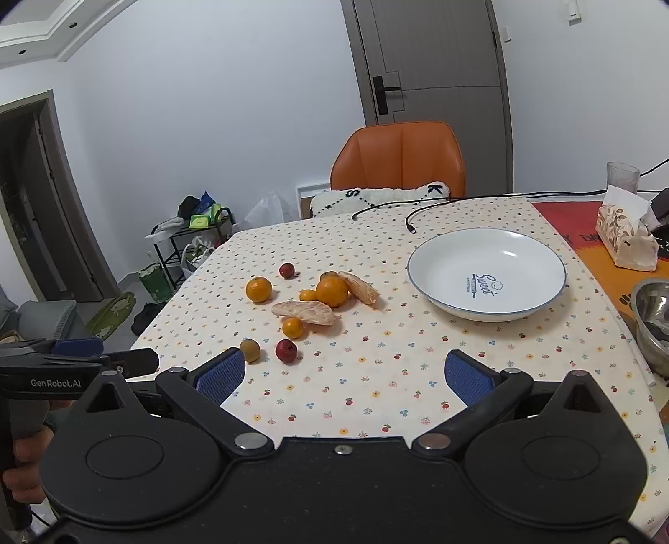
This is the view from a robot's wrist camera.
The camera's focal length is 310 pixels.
the scattered fruit located at <259, 289> - width (cm) ... 4
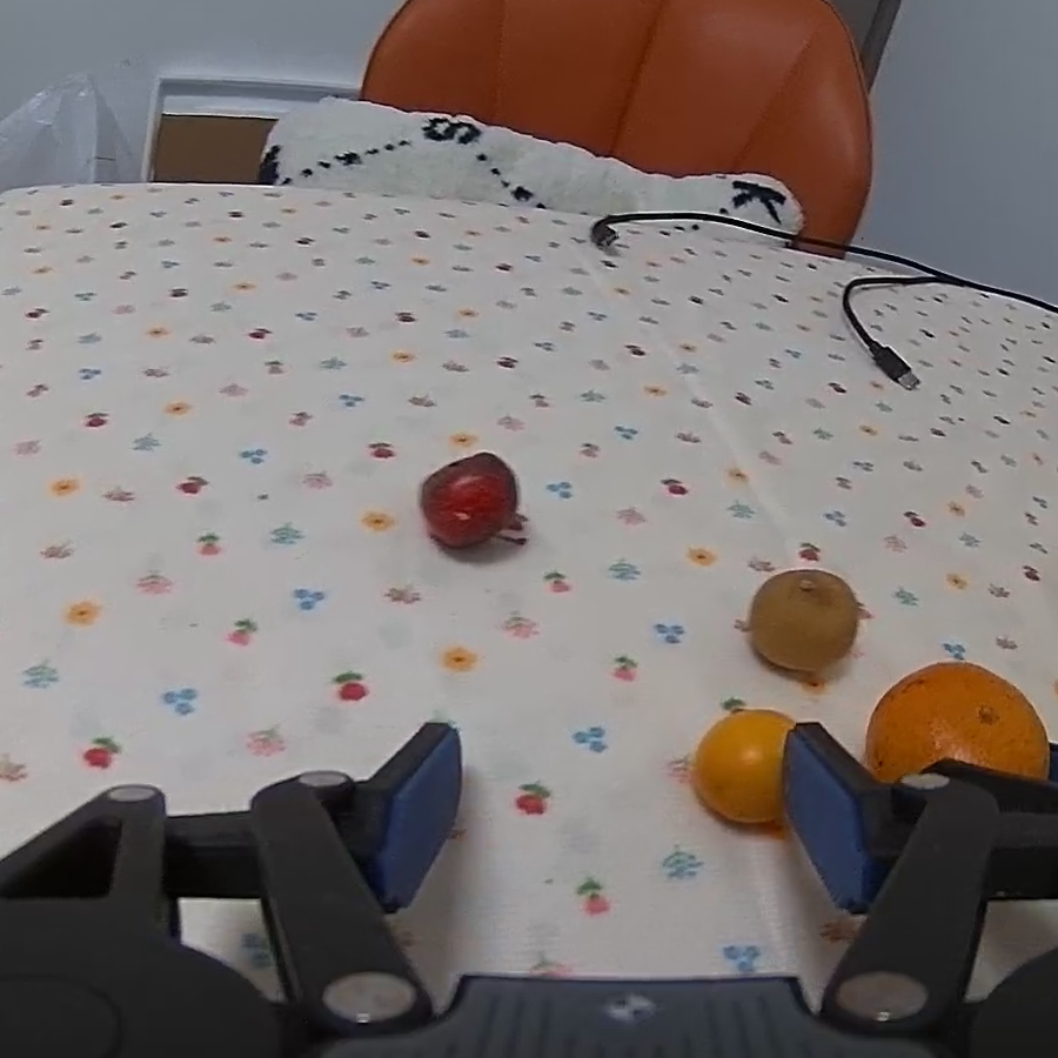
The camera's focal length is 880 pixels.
the brown fruit located at <802, 621> - width (cm) ... 3
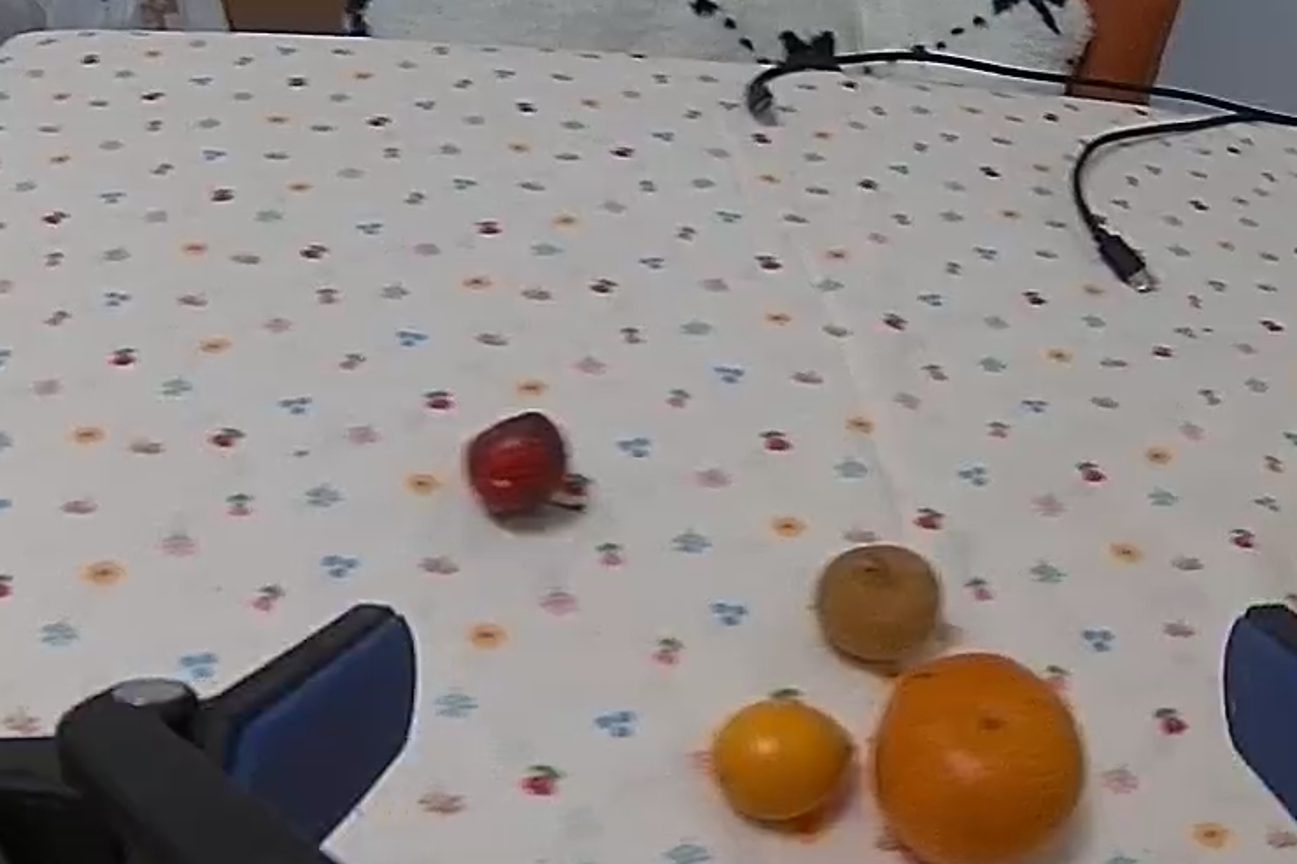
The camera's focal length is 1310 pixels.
the small smooth orange fruit located at <775, 757> - width (cm) ... 3
